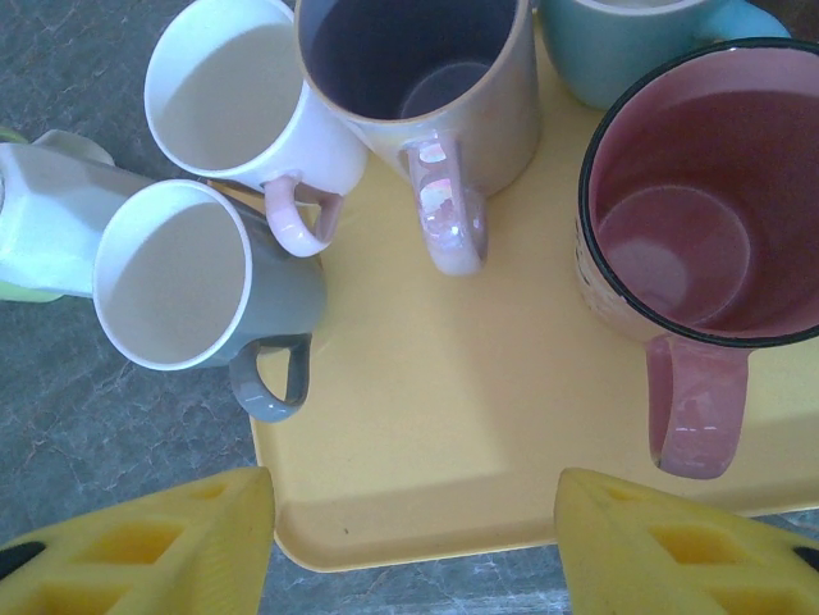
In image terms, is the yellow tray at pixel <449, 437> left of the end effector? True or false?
false

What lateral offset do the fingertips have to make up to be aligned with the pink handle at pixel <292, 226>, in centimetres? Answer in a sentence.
The TCP must translate sideways to align with the pink handle at pixel <292, 226>, by 5.2 cm left.

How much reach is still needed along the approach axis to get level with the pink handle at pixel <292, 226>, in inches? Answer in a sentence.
The pink handle at pixel <292, 226> lies ahead of the gripper tips, along the gripper axis, by 5.3 in.

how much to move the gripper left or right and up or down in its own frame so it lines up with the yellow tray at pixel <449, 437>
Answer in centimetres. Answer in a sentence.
The alignment correction needed for the yellow tray at pixel <449, 437> in the tool frame is 1.9 cm right and 11.2 cm down.

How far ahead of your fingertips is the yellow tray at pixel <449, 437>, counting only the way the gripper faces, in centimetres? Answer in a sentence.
Ignoring sideways offset, the yellow tray at pixel <449, 437> is ahead of the fingertips along the gripper's pointing direction by 14.5 cm.

